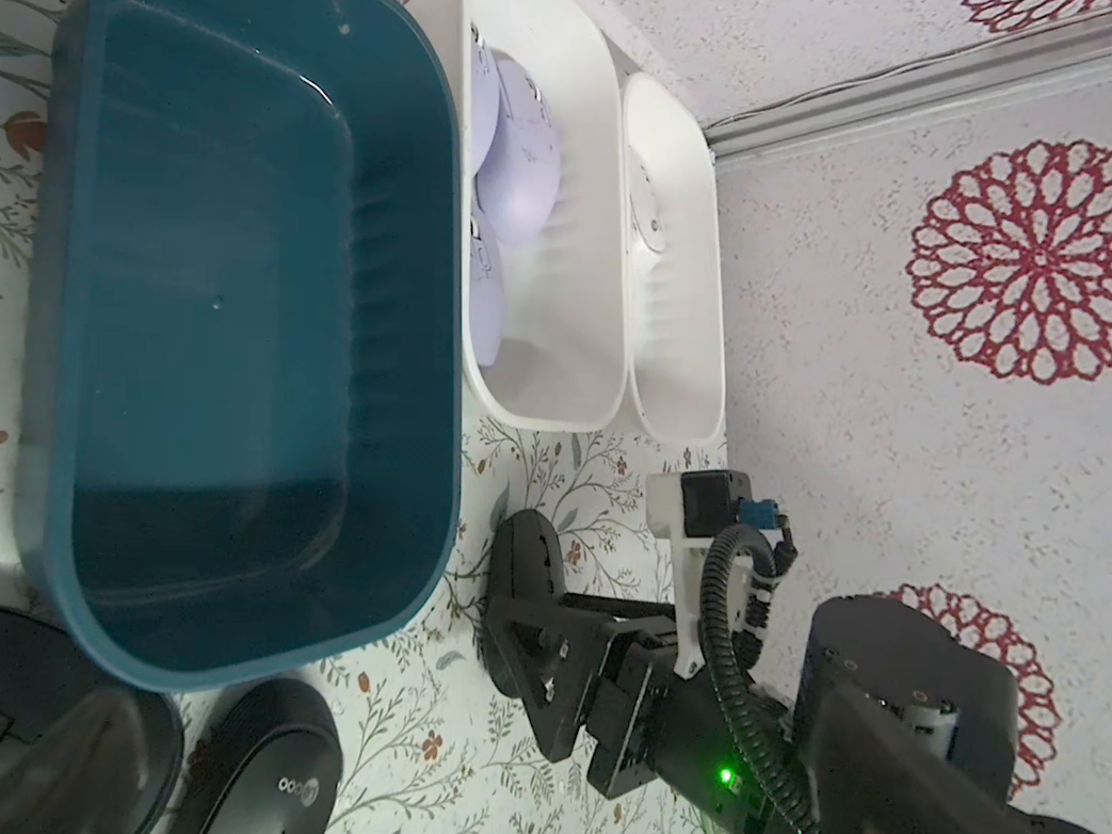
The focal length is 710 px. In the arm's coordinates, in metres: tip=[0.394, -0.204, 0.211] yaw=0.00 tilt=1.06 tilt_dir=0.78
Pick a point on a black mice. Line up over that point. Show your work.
Black mice: pixel (263, 776)
Spot straight below the gripper: (49, 603)
Offset right in the picture ≈ 0.098 m
Offset up in the picture ≈ -0.076 m
Picture right, in the arm's axes = (cos(yaw), sin(yaw)) = (cos(0.00), sin(0.00)) = (1.000, 0.000)
Picture up, in the arm's axes = (-sin(yaw), cos(yaw)) = (0.000, 1.000)
Move = offset right × picture right + offset up × picture up = 0.098 × (1.000, 0.000) + (-0.076) × (0.000, 1.000) = (0.098, -0.076) m
New position = tip + move = (0.394, -0.204) + (0.098, -0.076) = (0.492, -0.280) m
Length of the move = √(0.098² + (-0.076)²) = 0.124 m
Already lined up (within 0.02 m)? 0.124 ≥ 0.02, so no
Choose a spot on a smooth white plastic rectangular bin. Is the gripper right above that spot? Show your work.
Smooth white plastic rectangular bin: pixel (554, 382)
Spot straight below the gripper: (49, 603)
Offset right in the picture ≈ 0.285 m
Offset up in the picture ≈ 0.081 m
Picture right, in the arm's axes = (cos(yaw), sin(yaw)) = (cos(0.00), sin(0.00)) = (1.000, 0.000)
Picture up, in the arm's axes = (-sin(yaw), cos(yaw)) = (0.000, 1.000)
Move = offset right × picture right + offset up × picture up = 0.285 × (1.000, 0.000) + 0.081 × (0.000, 1.000) = (0.285, 0.081) m
New position = tip + move = (0.394, -0.204) + (0.285, 0.081) = (0.679, -0.123) m
Length of the move = √(0.285² + 0.081²) = 0.296 m
Lined up (within 0.02 m)? 0.296 ≥ 0.02, so no
